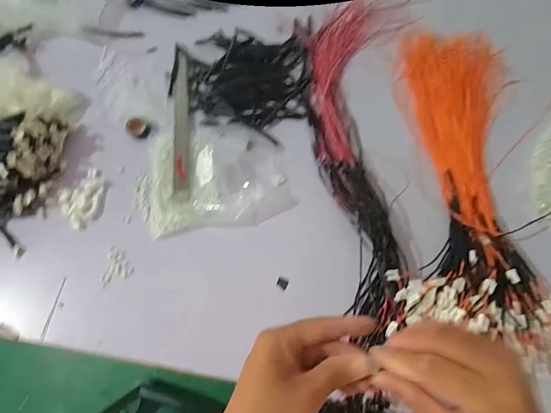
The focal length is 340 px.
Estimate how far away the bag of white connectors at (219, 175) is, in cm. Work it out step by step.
Opposite edges: (149, 198), (295, 199)
True span ≈ 25.6 cm
Apparent span = sqrt((295 - 149)^2 + (199 - 198)^2) = 146 px
Depth = focal length * true span / apparent span = 340 * 25.6 / 146 = 59.6 cm
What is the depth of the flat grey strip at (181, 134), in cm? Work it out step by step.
Opposite edges: (181, 50), (182, 201)
True span ≈ 28.7 cm
Apparent span = sqrt((182 - 181)^2 + (201 - 50)^2) = 151 px
Depth = focal length * true span / apparent span = 340 * 28.7 / 151 = 64.6 cm
